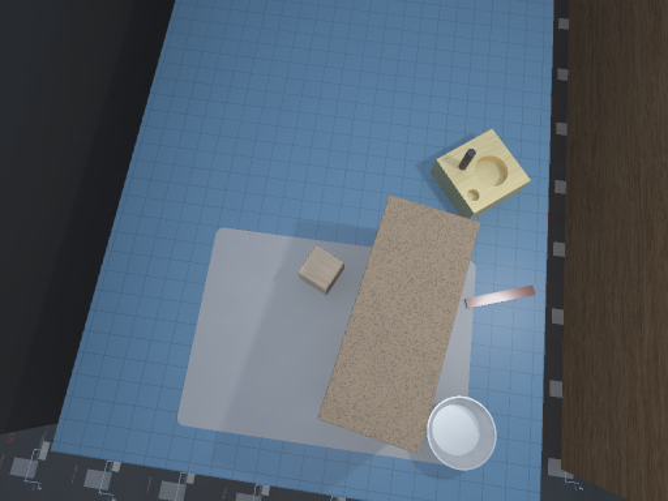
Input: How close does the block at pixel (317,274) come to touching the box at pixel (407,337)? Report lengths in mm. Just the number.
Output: 27
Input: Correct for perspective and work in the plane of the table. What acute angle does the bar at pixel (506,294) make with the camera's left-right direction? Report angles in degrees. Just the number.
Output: 11
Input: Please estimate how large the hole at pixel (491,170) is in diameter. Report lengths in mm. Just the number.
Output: 44
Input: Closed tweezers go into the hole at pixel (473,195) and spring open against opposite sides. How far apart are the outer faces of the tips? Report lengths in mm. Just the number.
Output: 16
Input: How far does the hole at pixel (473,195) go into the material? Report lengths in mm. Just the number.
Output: 12
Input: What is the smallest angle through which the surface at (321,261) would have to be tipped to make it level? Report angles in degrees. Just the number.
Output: 0
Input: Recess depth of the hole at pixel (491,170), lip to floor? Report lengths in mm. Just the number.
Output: 15
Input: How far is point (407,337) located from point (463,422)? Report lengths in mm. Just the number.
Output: 174
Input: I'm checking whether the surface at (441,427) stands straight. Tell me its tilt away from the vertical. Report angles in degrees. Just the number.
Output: 90
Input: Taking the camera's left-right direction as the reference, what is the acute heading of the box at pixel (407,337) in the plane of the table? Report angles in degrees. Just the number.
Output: 72
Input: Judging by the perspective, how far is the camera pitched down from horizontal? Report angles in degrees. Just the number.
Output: 75
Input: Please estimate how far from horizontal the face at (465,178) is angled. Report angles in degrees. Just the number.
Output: 0
